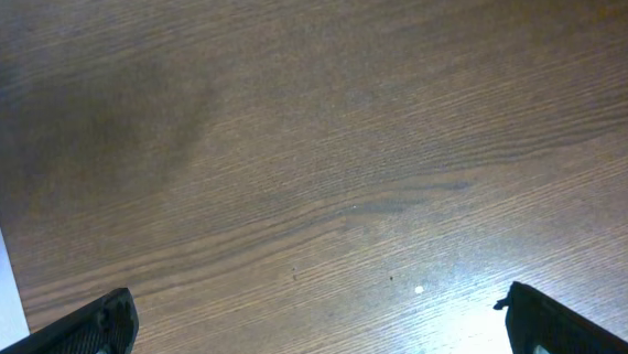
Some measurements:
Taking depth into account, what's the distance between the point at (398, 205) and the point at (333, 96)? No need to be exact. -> roughly 0.10 m
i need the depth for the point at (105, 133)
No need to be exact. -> 0.26 m.
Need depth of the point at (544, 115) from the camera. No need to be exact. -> It's about 0.29 m away.
